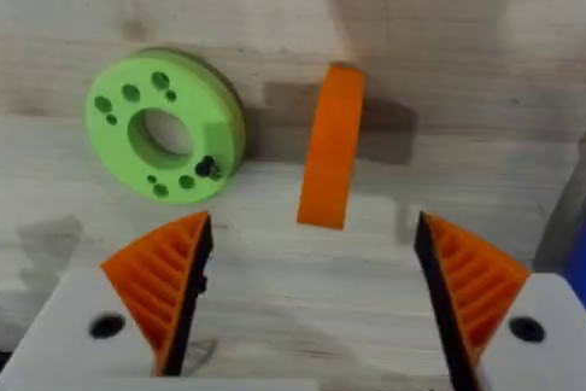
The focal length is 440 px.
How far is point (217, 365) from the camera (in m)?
0.390
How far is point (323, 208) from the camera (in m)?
0.179
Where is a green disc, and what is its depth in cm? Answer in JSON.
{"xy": [157, 80], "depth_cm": 23.4}
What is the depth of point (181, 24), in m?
0.234
